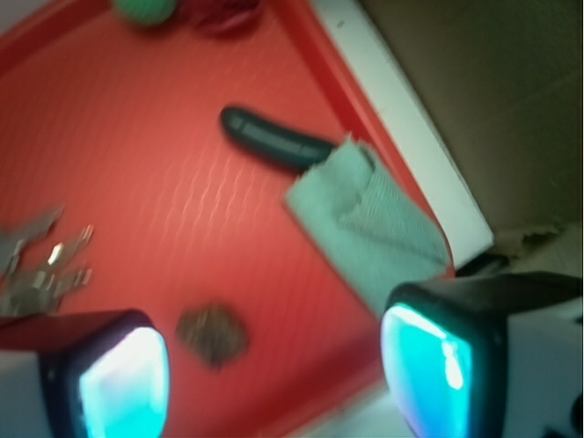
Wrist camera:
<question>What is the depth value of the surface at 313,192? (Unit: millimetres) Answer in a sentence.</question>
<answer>The depth of the surface at 313,192 is 182 mm.</answer>
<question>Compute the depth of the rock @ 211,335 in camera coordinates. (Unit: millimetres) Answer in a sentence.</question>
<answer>In this image, the depth of the rock @ 211,335 is roughly 170 mm.</answer>
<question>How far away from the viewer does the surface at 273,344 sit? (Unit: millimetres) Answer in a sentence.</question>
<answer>The surface at 273,344 lies at roughly 185 mm from the camera.</answer>
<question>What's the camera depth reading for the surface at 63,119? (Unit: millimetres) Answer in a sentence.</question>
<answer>The surface at 63,119 is at a depth of 189 mm.</answer>
